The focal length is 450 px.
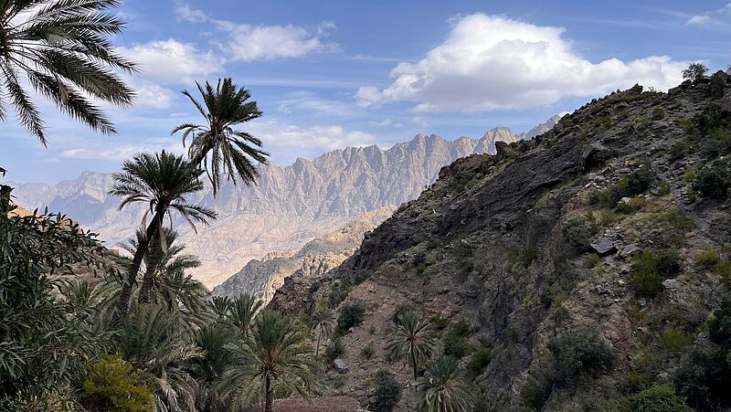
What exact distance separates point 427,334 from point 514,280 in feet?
24.7

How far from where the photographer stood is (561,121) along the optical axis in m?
50.9

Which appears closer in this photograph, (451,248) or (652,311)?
(652,311)

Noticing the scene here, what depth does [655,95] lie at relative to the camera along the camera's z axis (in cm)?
3931

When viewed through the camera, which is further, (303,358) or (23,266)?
(303,358)

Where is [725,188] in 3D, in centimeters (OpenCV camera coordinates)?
(1706, -82, 2106)

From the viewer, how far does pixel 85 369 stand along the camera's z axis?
706cm

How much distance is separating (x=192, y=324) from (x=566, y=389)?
17.1 meters

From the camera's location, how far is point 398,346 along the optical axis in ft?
99.4

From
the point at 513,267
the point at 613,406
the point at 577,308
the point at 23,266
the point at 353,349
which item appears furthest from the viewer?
the point at 353,349

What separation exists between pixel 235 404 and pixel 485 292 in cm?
2291

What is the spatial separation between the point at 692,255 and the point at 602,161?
47.7 feet

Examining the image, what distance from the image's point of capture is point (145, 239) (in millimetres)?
16734

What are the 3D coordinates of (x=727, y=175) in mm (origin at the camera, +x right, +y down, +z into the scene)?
(16980, -1413, 20859)

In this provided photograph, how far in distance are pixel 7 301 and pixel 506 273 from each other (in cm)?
3223

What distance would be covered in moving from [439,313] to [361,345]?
25.7ft

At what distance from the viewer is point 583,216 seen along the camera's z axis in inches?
1061

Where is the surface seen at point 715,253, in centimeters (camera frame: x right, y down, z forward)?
(1464, 198, 1859)

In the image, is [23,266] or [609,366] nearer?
[23,266]

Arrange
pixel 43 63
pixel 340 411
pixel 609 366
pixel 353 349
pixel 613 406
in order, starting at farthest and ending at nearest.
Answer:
pixel 353 349 > pixel 340 411 > pixel 609 366 > pixel 613 406 > pixel 43 63

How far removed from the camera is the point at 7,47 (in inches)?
338

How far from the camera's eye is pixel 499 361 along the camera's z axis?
1110 inches

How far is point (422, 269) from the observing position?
44.7 meters
